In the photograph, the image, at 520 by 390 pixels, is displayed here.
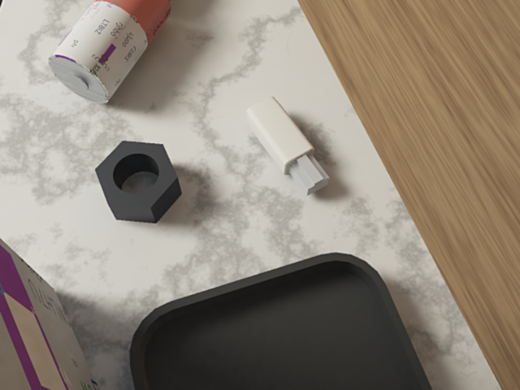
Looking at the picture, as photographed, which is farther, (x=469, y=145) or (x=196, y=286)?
(x=196, y=286)

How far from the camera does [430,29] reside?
197 millimetres

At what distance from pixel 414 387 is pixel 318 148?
116mm

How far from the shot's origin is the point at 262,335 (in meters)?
0.234

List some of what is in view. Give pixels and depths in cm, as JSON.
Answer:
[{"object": "plug", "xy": [286, 145], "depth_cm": 26.3}, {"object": "nut", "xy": [131, 165], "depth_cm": 26.4}]

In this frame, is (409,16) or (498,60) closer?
(498,60)

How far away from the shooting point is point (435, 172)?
0.738 ft

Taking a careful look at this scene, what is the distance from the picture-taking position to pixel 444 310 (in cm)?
24.3

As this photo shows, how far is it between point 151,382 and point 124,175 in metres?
0.094

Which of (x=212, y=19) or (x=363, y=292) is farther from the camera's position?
(x=212, y=19)

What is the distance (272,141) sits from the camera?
0.264 meters

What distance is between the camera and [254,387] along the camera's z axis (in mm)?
225

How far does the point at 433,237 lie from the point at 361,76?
0.081m

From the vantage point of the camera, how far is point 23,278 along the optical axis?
0.646 ft

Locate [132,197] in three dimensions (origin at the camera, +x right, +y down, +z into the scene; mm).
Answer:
(-55, 1, 247)

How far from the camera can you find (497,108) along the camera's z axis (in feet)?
0.570

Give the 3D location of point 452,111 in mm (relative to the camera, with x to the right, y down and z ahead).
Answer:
(67, -29, 199)

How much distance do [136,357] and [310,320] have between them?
2.80 inches
